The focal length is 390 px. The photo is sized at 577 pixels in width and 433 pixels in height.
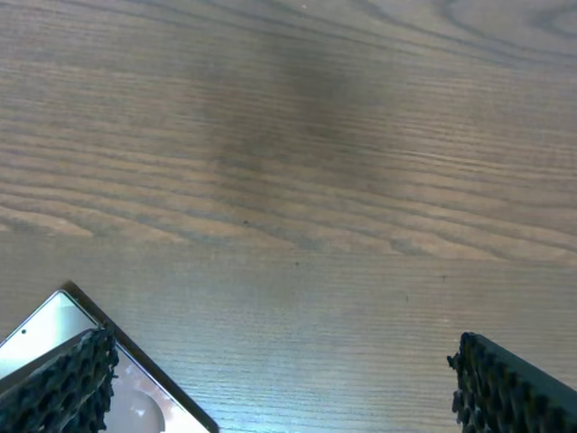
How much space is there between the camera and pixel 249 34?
351 mm

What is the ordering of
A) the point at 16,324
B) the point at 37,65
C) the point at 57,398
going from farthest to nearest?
the point at 37,65
the point at 16,324
the point at 57,398

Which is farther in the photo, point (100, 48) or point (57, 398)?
point (100, 48)

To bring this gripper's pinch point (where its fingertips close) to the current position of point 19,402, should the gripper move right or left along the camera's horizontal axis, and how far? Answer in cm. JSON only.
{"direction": "left", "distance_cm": 4.6}

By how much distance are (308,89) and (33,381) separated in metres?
0.318

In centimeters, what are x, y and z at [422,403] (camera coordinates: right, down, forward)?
(10.7, 14.9, 30.8)

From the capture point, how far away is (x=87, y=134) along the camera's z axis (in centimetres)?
31.9

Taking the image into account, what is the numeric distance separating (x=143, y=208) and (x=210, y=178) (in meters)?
0.058

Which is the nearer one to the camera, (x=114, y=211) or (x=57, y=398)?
(x=57, y=398)

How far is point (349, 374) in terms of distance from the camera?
1.006ft

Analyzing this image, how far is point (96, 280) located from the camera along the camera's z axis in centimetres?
29.9

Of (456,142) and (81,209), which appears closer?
(81,209)

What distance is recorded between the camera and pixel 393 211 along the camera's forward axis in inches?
13.20

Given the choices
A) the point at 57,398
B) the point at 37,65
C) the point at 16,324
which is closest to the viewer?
the point at 57,398

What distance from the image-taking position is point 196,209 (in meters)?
0.317

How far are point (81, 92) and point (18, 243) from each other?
131 millimetres

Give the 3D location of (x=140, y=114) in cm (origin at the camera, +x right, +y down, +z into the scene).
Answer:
(-12.4, -8.5, 32.7)

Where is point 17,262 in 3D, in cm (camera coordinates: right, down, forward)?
(-20.5, 3.5, 29.5)

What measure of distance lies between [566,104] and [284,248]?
313 mm

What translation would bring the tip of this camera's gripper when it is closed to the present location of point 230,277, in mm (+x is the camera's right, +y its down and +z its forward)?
(-46, 14, 215)

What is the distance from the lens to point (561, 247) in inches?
13.64

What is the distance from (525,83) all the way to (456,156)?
0.112 m

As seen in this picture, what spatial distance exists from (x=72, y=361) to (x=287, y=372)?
24.4cm

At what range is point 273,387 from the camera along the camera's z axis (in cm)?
29.9

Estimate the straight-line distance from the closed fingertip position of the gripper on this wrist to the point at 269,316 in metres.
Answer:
0.218

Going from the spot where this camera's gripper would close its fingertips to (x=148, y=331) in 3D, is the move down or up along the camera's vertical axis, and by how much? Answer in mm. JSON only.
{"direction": "down", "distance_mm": 53}

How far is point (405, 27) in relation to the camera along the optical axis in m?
0.371
